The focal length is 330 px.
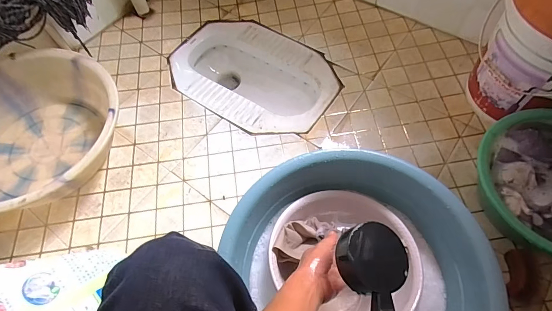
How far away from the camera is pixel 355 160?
0.708m

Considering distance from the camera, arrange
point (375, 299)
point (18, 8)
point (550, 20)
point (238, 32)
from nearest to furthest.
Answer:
point (375, 299) < point (550, 20) < point (18, 8) < point (238, 32)

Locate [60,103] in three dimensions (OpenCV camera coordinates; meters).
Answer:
(-0.693, -0.168, 1.060)

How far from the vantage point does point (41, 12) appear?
0.931 m

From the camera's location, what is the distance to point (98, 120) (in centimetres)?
101.9

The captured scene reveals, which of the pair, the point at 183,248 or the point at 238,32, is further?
the point at 238,32

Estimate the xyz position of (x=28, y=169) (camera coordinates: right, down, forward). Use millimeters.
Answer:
(-707, 39, 941)

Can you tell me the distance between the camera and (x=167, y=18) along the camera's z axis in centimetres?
126.6

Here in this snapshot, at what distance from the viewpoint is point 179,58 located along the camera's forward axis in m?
1.165

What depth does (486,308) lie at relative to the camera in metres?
0.556

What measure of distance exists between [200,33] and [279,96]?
0.378 metres

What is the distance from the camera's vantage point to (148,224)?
84.8 cm

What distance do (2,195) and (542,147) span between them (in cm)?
138.6

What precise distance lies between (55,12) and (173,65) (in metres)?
0.353

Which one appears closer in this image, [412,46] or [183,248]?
[183,248]

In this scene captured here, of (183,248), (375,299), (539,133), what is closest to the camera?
(183,248)

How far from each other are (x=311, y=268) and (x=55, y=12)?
0.979m

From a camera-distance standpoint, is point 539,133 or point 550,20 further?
point 539,133

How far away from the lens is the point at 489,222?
2.657ft

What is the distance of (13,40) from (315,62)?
89.9 centimetres

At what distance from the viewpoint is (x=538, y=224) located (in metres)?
0.672

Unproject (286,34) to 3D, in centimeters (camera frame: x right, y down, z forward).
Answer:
(3.7, -44.0, 119.7)

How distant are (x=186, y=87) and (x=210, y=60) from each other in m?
0.223
